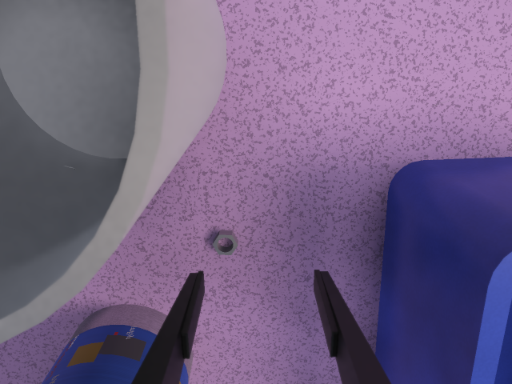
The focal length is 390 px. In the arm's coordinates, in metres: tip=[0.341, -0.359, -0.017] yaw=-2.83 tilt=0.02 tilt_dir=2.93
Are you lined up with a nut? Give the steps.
Nut: at (222, 249)
Spot straight below the gripper: (255, 202)
Offset right in the picture ~ -0.015 m
Offset up in the picture ~ -0.021 m
Picture right, in the arm's axes = (cos(yaw), sin(yaw)) = (cos(-2.83), sin(-2.83)) = (-0.952, -0.307)
Picture up, in the arm's axes = (-sin(yaw), cos(yaw)) = (0.307, -0.952)
Move = offset right * picture right + offset up * picture up = -0.015 * (-0.952, -0.307) + (-0.021) * (0.307, -0.952) = (0.008, 0.025) m
Goal = tip + move = (0.341, -0.359) + (0.008, 0.025) = (0.349, -0.334) m
Distance to move = sqrt(0.008**2 + 0.025**2) = 0.026 m
Lined up (within 0.02 m)? 0.026 >= 0.02, so no
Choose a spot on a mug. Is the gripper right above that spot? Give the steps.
Mug: at (91, 132)
Spot straight below the gripper: (255, 202)
Offset right in the picture ~ -0.064 m
Offset up in the picture ~ 0.032 m
Picture right, in the arm's axes = (cos(yaw), sin(yaw)) = (cos(-2.83), sin(-2.83)) = (-0.952, -0.307)
Picture up, in the arm's axes = (-sin(yaw), cos(yaw)) = (0.307, -0.952)
Move = offset right * picture right + offset up * picture up = -0.064 * (-0.952, -0.307) + 0.032 * (0.307, -0.952) = (0.071, -0.011) m
Goal = tip + move = (0.341, -0.359) + (0.071, -0.011) = (0.412, -0.370) m
Distance to move = sqrt(0.071**2 + (-0.011)**2) = 0.072 m
Lined up (within 0.02 m)? 0.072 >= 0.02, so no
